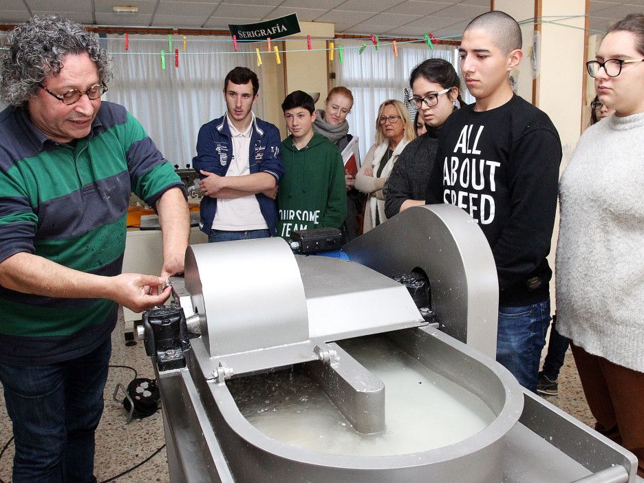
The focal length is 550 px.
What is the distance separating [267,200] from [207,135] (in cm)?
42

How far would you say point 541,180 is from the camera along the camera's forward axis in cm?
121

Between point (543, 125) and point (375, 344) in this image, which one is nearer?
point (375, 344)

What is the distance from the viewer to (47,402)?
1300mm

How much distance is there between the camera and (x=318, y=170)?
2704 millimetres

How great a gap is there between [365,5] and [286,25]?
1826 mm

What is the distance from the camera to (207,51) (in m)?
6.16

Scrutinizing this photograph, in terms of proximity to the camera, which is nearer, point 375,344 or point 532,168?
point 375,344

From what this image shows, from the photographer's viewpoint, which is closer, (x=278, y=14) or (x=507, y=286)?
(x=507, y=286)

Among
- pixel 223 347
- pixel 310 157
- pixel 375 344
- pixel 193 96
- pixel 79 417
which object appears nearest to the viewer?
pixel 223 347

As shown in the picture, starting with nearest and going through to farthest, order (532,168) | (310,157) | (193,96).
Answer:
1. (532,168)
2. (310,157)
3. (193,96)

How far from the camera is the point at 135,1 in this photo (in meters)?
4.77

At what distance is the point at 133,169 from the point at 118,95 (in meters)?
4.97

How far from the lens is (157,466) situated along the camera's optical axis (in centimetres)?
198

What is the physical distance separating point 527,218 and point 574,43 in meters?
1.76

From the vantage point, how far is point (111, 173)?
1285mm

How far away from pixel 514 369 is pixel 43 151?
1182 mm

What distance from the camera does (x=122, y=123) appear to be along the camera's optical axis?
1.34 metres

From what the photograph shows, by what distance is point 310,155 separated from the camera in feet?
8.93

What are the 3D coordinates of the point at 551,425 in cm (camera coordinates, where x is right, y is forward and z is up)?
(30, 70, -24)

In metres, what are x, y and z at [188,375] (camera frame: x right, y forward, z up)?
(-0.19, 0.81, -0.19)

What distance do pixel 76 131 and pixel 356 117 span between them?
5937 mm

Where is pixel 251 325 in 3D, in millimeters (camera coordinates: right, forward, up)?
(-96, 757, -115)
